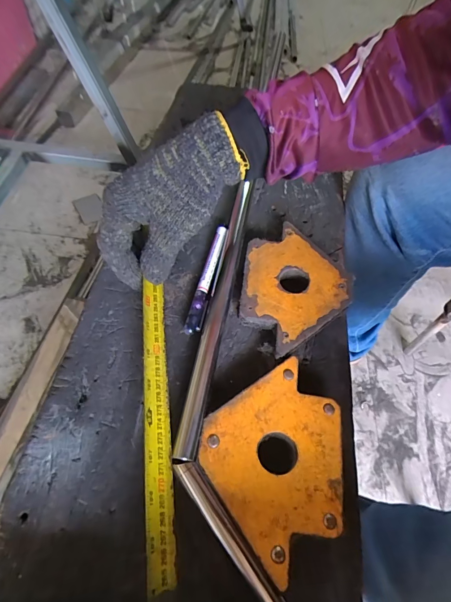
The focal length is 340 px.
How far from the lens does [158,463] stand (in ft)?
0.79

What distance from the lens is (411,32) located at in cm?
24.8

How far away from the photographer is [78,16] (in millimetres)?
1399

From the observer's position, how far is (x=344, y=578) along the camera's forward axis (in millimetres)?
228

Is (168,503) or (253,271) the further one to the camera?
(253,271)

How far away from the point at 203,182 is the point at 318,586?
0.29 meters

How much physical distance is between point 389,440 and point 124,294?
0.59 metres

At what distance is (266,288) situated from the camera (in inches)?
12.68

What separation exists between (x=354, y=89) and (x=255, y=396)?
246 mm

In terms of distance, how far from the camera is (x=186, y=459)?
0.24 m

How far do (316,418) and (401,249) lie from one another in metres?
0.23

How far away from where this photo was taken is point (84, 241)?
2.827ft

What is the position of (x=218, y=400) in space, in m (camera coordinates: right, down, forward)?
(-0.005, 0.078, 0.269)

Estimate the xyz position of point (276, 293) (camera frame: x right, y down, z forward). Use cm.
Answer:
(4.8, -0.7, 32.0)

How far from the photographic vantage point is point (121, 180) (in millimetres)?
274

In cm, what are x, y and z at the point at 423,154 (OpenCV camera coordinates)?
(17.5, -12.9, 30.3)

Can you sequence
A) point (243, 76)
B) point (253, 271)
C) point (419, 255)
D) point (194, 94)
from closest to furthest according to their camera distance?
1. point (253, 271)
2. point (419, 255)
3. point (194, 94)
4. point (243, 76)

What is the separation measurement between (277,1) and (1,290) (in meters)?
2.08

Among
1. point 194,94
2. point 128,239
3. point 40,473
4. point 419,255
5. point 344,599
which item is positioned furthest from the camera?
point 194,94

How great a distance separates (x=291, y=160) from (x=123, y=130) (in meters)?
0.43

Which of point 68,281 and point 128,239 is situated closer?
point 128,239

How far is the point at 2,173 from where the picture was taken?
24.85 inches

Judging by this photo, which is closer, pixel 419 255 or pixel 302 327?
pixel 302 327
